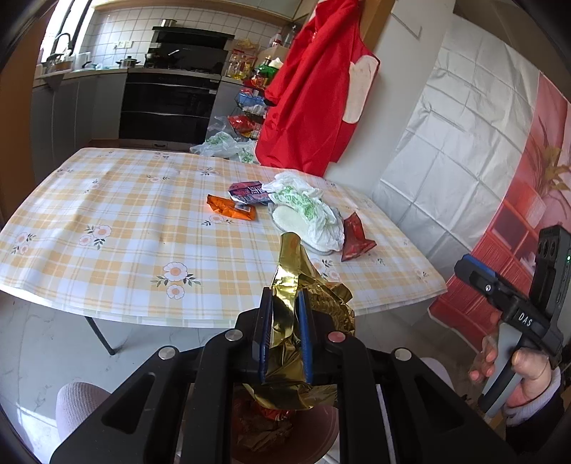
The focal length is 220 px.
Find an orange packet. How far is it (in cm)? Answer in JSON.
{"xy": [225, 207], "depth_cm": 46.4}
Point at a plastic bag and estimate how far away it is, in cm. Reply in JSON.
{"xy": [290, 190], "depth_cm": 47.5}
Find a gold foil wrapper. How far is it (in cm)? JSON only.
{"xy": [284, 390], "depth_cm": 8.5}
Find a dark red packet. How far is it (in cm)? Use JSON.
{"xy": [355, 245], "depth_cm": 45.2}
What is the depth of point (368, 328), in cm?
96.1
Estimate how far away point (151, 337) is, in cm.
60.6
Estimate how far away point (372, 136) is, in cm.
79.9
